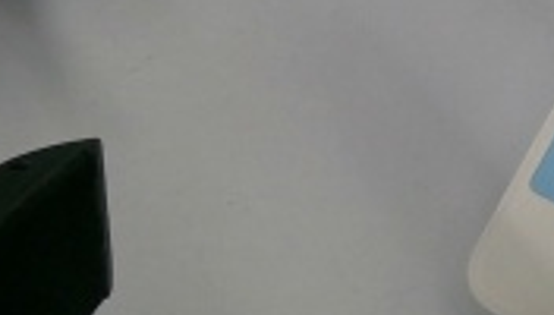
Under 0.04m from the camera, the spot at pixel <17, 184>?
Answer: No.
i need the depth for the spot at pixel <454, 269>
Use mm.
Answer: 207mm.
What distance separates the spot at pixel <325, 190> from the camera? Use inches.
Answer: 9.3in.
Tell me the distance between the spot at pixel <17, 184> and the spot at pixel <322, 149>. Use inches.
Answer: 6.6in.
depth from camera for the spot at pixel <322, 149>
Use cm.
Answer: 24.3cm.
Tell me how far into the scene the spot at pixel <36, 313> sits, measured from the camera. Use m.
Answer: 0.080m.
